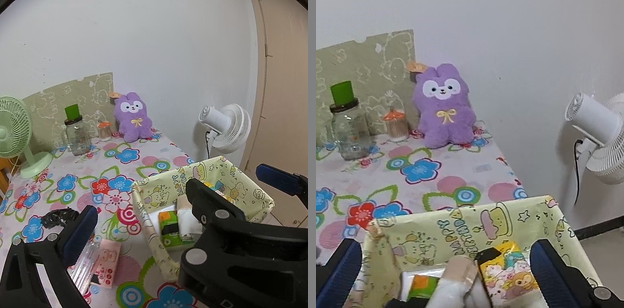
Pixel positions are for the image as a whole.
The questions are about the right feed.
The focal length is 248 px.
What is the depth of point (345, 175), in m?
0.521
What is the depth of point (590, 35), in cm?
58.7
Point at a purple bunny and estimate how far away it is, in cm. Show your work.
Position in the image: (444, 106)
Edge pixels: (418, 110), (470, 101)
Size in pixels = √((470 - 418)² + (110 - 101)²) = 53 px
Actual size ≈ 12.9 cm
Depth = focal length × actual size / size in pixels = 248 × 12.9 / 53 = 60.4 cm
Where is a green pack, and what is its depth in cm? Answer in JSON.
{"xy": [425, 296], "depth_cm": 23.3}
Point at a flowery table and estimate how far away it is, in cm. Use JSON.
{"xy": [406, 190], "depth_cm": 45.2}
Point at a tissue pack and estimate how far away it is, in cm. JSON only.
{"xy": [507, 276], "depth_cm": 21.9}
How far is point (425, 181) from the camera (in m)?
0.471
